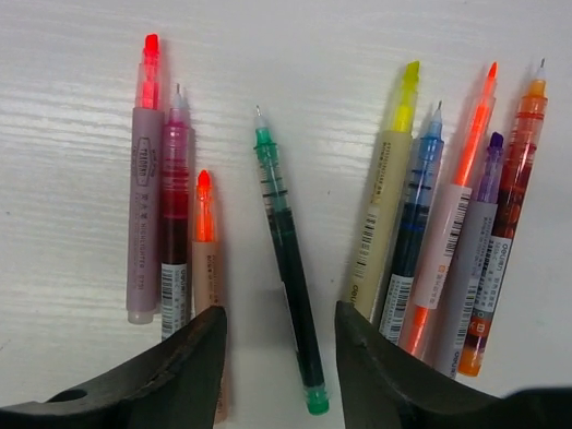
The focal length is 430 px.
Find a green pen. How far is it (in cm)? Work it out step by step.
Location: (274, 190)
Opposite edges: (256, 107), (321, 414)
Span in pixels = √((321 - 256)² + (414 - 107)²) = 314 px
Physical span ≈ 12.4 cm
Distance from the camera = focal length × physical span / span in pixels = 430 × 12.4 / 314 = 17.0 cm
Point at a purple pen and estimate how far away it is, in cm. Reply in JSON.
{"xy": [471, 252], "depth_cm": 16.3}
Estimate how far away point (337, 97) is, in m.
0.158
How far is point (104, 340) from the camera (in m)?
0.176
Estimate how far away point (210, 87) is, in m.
0.156
